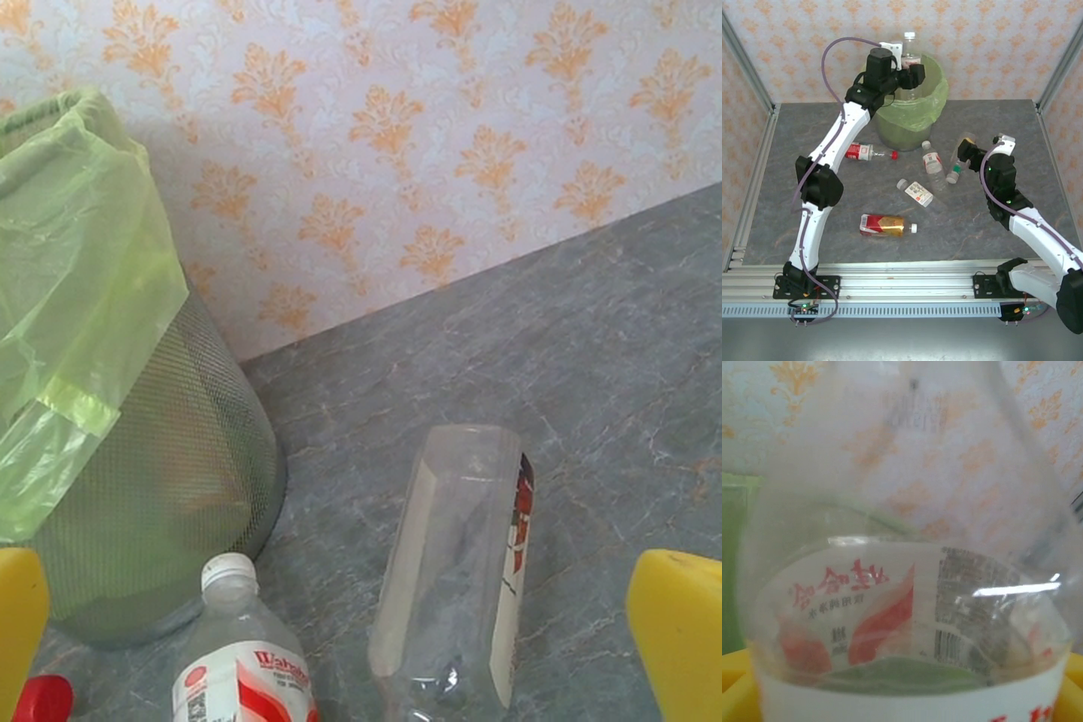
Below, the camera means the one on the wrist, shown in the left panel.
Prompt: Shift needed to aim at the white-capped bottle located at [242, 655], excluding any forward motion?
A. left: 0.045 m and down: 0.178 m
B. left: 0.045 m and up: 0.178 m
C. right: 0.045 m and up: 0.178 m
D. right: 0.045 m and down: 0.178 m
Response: A. left: 0.045 m and down: 0.178 m

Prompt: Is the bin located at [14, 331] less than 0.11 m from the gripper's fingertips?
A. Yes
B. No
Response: B. No

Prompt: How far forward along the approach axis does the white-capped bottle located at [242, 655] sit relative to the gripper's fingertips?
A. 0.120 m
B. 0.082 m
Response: A. 0.120 m

